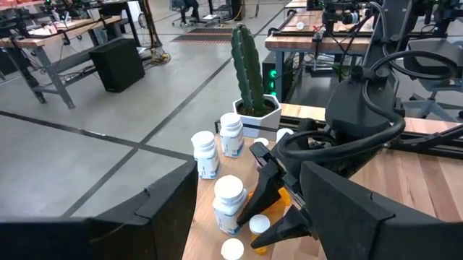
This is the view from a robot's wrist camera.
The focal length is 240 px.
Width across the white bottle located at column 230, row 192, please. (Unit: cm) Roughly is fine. 4cm.
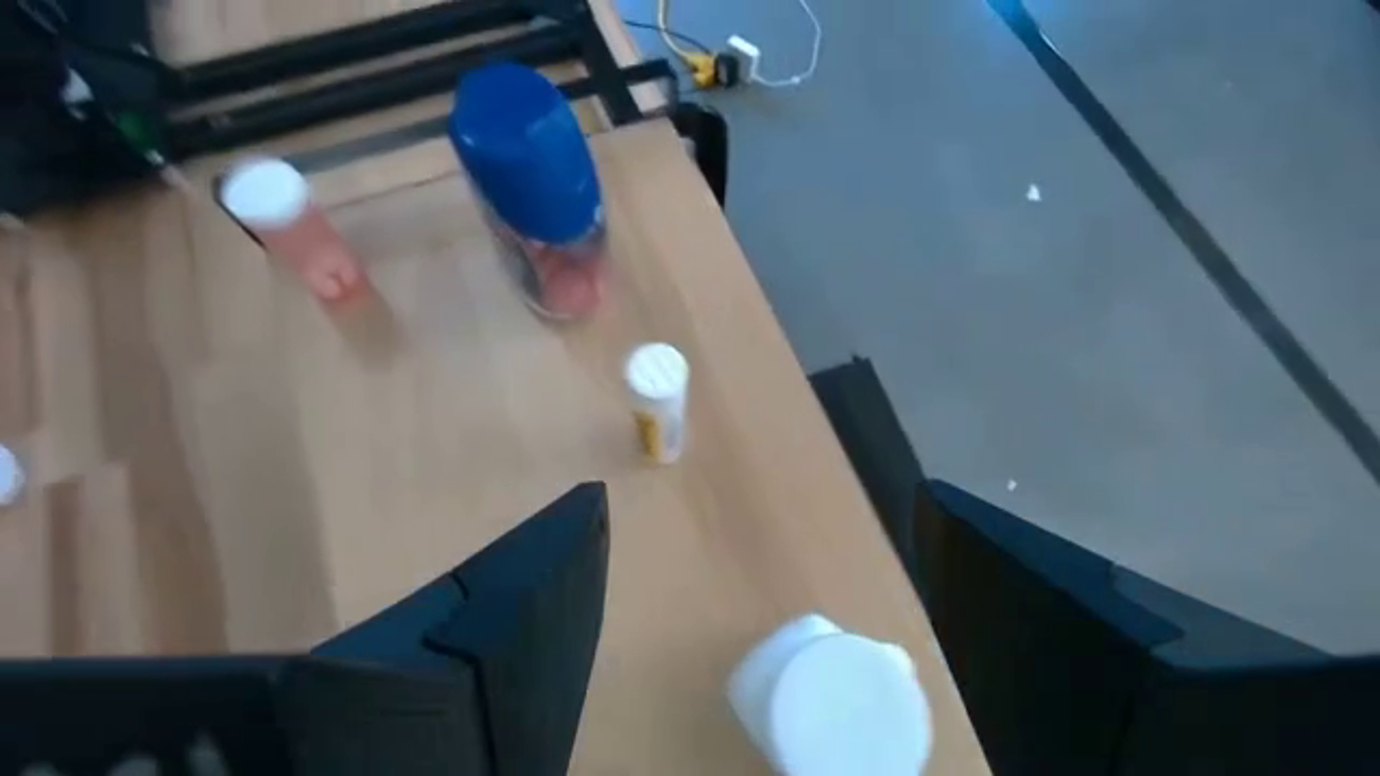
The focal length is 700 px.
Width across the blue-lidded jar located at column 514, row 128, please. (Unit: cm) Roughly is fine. 4cm.
